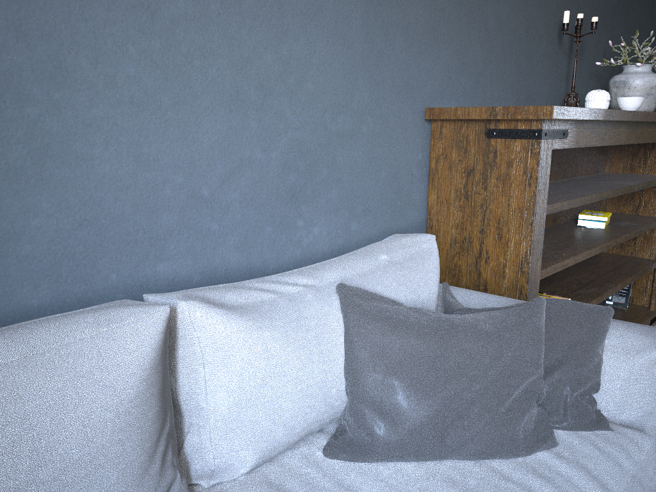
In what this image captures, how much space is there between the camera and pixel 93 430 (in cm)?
87

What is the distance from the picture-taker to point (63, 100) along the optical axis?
1.12 metres

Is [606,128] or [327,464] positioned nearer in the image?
[327,464]

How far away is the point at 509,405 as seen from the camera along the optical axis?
3.91 ft

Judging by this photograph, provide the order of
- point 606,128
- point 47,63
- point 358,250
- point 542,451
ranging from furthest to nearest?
1. point 606,128
2. point 358,250
3. point 542,451
4. point 47,63

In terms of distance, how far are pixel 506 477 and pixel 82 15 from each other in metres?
1.25

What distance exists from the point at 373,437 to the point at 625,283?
2.15 m

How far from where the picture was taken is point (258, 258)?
1552mm

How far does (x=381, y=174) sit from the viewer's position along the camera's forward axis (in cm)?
188

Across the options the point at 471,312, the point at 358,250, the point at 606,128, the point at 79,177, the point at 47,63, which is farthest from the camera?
the point at 606,128

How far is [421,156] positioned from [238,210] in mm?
830

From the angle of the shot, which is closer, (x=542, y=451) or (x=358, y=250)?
(x=542, y=451)

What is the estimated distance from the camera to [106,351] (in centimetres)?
92

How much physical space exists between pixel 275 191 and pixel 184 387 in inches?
25.0

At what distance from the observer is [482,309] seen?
145 cm

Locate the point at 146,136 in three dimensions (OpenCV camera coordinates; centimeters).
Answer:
(-40, -26, 126)

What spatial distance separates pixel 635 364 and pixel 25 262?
1.40 meters

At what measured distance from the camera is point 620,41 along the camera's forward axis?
3310 mm

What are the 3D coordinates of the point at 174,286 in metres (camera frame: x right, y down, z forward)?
(-0.37, 0.08, 1.37)

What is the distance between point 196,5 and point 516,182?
3.62 ft

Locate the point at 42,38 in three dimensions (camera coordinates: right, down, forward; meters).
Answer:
(-0.54, -0.41, 1.07)

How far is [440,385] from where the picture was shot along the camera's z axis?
116 centimetres

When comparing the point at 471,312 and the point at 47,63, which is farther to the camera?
the point at 471,312
